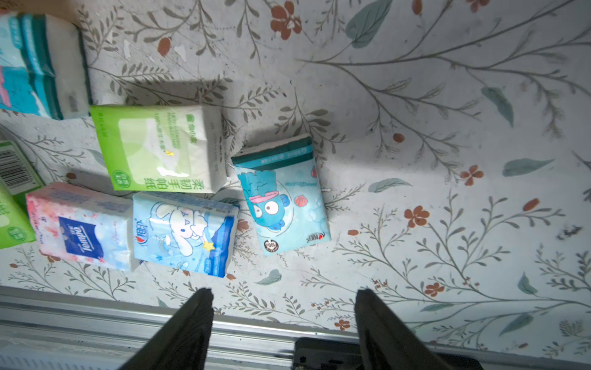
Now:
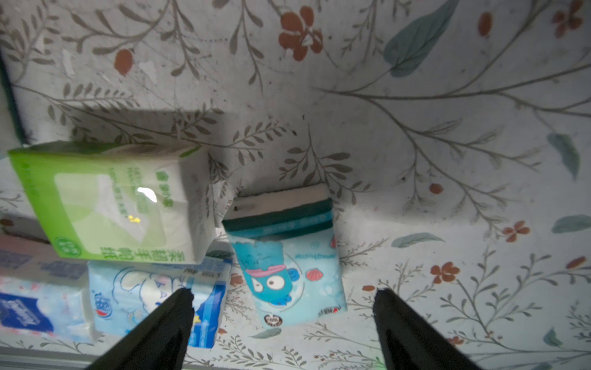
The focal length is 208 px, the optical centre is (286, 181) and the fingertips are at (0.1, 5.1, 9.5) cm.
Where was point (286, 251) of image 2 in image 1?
[278, 179]
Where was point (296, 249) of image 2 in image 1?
[285, 177]
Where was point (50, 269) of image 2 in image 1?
[104, 205]
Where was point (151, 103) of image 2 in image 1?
[182, 76]
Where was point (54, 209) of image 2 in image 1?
[115, 147]
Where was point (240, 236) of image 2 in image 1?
[244, 167]
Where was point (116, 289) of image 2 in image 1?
[152, 217]
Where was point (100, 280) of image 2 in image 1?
[141, 209]
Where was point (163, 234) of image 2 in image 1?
[189, 165]
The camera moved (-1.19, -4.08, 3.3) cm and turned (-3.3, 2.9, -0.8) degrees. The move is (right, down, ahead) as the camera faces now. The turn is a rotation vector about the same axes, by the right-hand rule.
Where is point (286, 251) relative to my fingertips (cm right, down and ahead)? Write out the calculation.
Match in image 1: (278, 179)
Lens distortion: small
With the camera's turn undone = (278, 179) rotated by (3.3, -2.9, 0.8) degrees = (268, 167)
Disparity in y = 167 - 251 = -84 px
Pixels from centre = 167 - 181 = -14 px
Depth = (focal length * move down - pixels from centre * move ahead) / disparity = (208 * (-4.08) - (-14) * 3.3) / (-84) = (-848.64 - (-46.2)) / (-84) = -802.44 / (-84) = 9.6 cm
Right of the camera: about 0.0 cm
Down from the camera: about 3.0 cm
Offset = (right, down, depth) - fingertips = (0.0, 3.0, 9.6) - (0.1, 5.1, 9.5) = (-0.1, -2.1, 0.1) cm
If I closed now, would that point be between the fingertips? no
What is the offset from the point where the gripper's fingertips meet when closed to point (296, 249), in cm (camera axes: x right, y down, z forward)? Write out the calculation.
Match in image 1: (285, 177)
Lens distortion: small
With the camera's turn undone = (285, 177) rotated by (3.3, -2.9, 0.8) degrees = (275, 165)
Disparity in y = 165 - 249 = -84 px
Pixels from centre = 165 - 181 = -16 px
Depth = (focal length * move down - pixels from centre * move ahead) / disparity = (208 * (-4.08) - (-16) * 3.3) / (-84) = (-848.64 - (-52.8)) / (-84) = -795.84 / (-84) = 9.5 cm
Right of the camera: about 0.4 cm
Down from the camera: about 2.9 cm
Offset = (right, down, depth) - fingertips = (0.4, 2.9, 9.5) - (0.1, 5.1, 9.5) = (0.3, -2.2, 0.0) cm
If I closed now, would that point be between the fingertips? no
